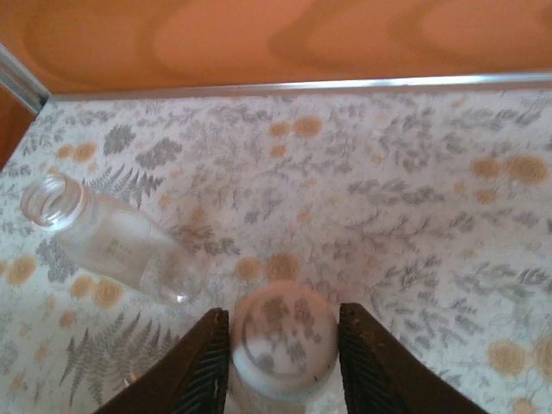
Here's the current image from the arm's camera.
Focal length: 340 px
<question>Pick farther or closer: relative to the camera, which way must the white ribbed cap near [285, 328] move to reach the floral cloth near [401, 204]?
a) farther
b) closer</question>
<answer>a) farther</answer>
<question>What horizontal direction, left or right, takes the white ribbed cap near [285, 328] to the floral cloth near [401, 204] in this picture?
a) left
b) right</question>
<answer>b) right</answer>
<question>Which way, up or down in the image, would the floral cloth near [401, 204] have to slide to end up at the white ribbed cap near [285, 328]?
a) up
b) down</question>
<answer>b) down</answer>
